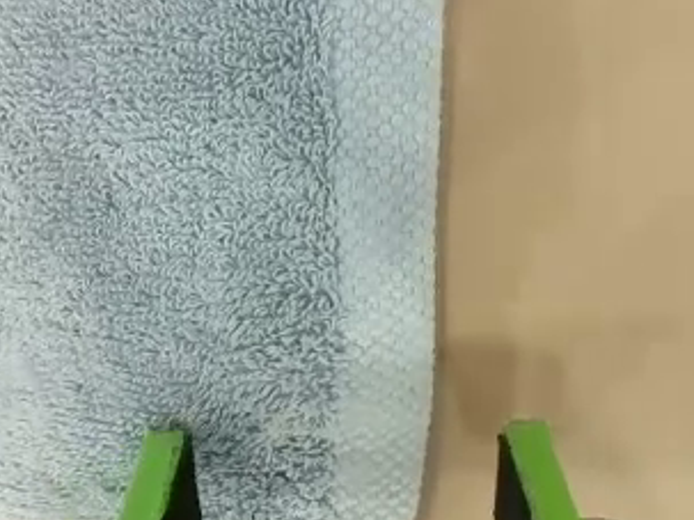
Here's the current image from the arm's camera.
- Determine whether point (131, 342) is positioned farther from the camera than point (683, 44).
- yes
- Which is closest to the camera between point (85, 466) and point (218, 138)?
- Looks like point (218, 138).
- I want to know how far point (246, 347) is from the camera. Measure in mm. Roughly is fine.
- Point (246, 347) sits about 156 mm away.
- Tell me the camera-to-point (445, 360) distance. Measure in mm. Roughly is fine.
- Its depth is about 157 mm.
